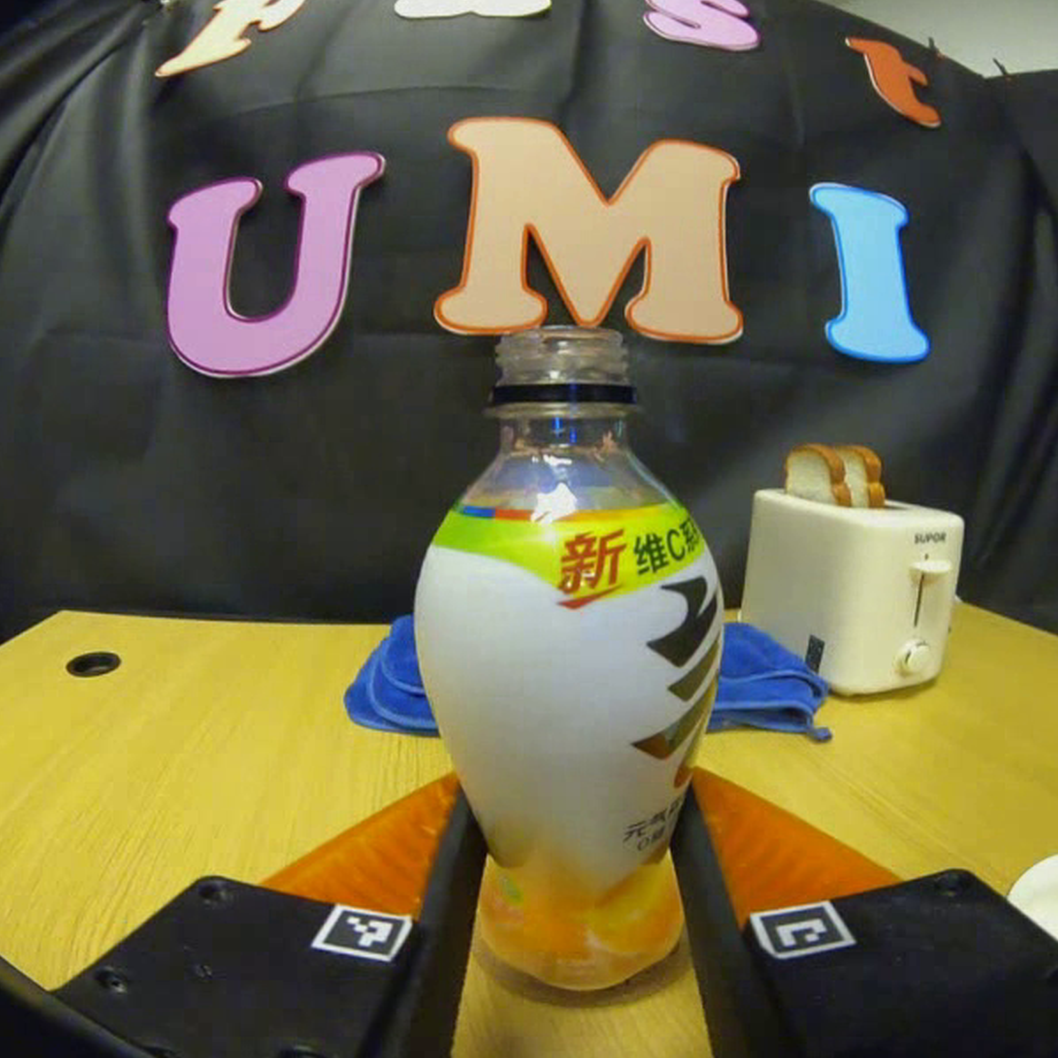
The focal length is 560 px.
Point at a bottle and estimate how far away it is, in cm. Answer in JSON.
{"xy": [568, 586], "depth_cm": 8.3}
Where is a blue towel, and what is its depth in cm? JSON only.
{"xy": [772, 692], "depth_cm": 37.9}
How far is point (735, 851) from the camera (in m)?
0.09
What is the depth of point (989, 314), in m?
0.65
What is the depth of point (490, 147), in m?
0.52
